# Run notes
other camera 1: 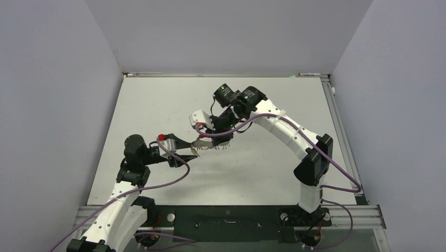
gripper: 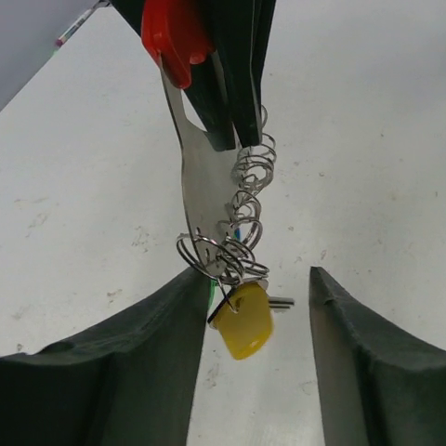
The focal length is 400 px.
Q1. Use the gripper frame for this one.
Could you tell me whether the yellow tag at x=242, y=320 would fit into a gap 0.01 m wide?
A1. No

